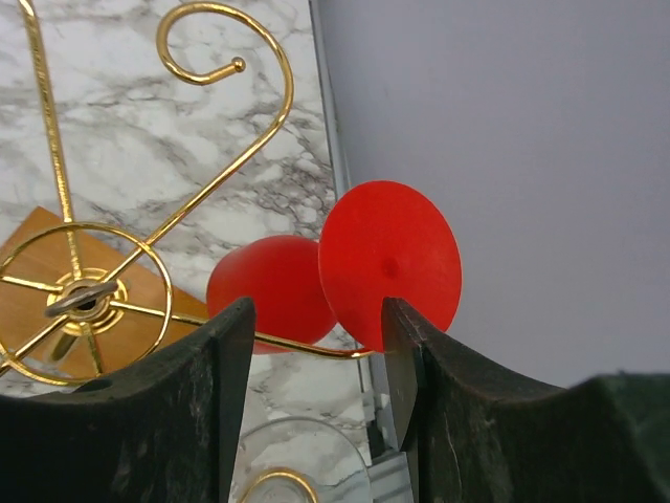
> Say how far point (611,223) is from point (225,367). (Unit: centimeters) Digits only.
32.0
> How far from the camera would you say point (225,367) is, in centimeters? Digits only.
10.5
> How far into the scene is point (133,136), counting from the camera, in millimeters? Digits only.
453
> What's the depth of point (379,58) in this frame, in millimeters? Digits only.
538
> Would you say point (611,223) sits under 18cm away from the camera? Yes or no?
No.
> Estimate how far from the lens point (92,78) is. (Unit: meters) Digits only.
0.440
